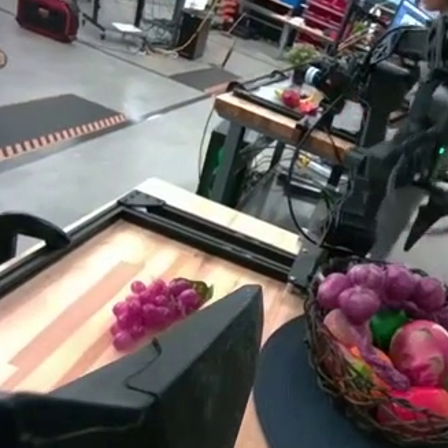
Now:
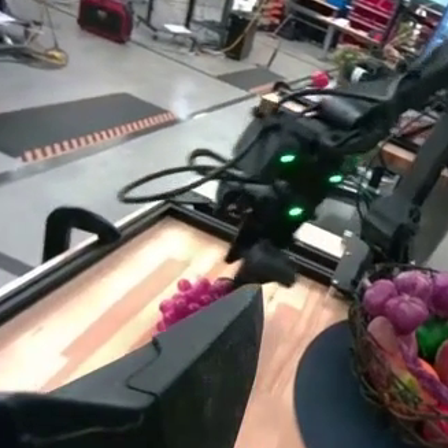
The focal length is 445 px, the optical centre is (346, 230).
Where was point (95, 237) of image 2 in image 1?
[42, 243]
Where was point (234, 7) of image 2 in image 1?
[186, 5]
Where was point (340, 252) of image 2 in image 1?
[296, 249]
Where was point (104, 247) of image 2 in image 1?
[53, 253]
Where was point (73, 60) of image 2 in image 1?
[13, 61]
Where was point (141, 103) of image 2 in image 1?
[90, 105]
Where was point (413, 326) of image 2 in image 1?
[365, 316]
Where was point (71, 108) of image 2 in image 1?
[14, 111]
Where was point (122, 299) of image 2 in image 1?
[74, 304]
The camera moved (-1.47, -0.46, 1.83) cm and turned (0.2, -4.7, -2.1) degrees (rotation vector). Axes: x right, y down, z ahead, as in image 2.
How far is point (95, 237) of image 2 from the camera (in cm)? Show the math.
In image 1: (42, 243)
Lens distortion: small
Corrected for the turn = (42, 243) rotated by (-0.2, 4.7, 2.1) degrees = (93, 234)
Shift in y = 234 - 237 = -3 px, too small to triangulate
Estimated depth ≈ 61.9 cm
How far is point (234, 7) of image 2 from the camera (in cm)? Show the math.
In image 1: (186, 5)
Lens distortion: small
Corrected for the turn = (186, 5) rotated by (-0.2, 4.7, 2.1) degrees = (234, 8)
Shift in y = 8 - 7 = 1 px, too small to triangulate
Estimated depth ≈ 537.7 cm
